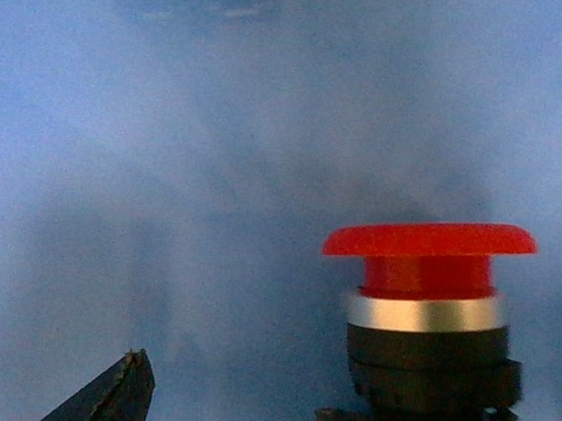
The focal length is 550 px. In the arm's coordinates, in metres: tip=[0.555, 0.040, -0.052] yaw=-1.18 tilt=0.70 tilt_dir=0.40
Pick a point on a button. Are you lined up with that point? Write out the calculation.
Button: at (430, 319)
Where the gripper would land if lowered vertically: (361, 358)
Gap right in the image ≈ 0.011 m
Gap up in the image ≈ 0.008 m
Image right, in the arm's axes = (cos(yaw), sin(yaw)) = (cos(-1.18), sin(-1.18)) = (0.381, -0.925)
Image up, in the arm's axes = (-sin(yaw), cos(yaw)) = (0.925, 0.381)
Move = gap right · image right + gap up · image up = 0.011 · (0.381, -0.925) + 0.008 · (0.925, 0.381) = (0.012, -0.007) m
New position = tip + move = (0.555, 0.040) + (0.012, -0.007) = (0.567, 0.033) m
Length of the move = √(0.012² + (-0.007)²) = 0.014 m
Lined up (within 0.02 m)? 0.014 < 0.02, so yes
